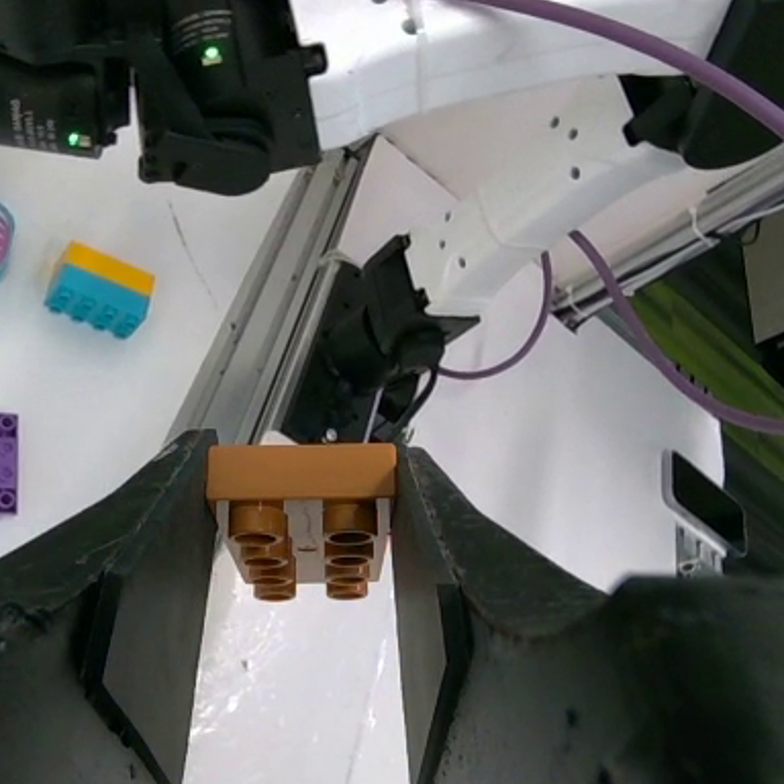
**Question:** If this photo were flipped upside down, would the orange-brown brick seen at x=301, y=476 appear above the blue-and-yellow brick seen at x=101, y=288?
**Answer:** yes

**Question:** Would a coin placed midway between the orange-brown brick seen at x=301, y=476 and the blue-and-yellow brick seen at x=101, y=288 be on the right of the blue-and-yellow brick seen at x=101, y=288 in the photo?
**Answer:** yes

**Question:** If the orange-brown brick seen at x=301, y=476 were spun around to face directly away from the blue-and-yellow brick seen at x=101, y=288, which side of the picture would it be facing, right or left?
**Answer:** right

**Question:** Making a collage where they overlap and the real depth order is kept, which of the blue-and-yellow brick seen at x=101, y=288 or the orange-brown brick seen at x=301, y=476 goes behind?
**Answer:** the blue-and-yellow brick

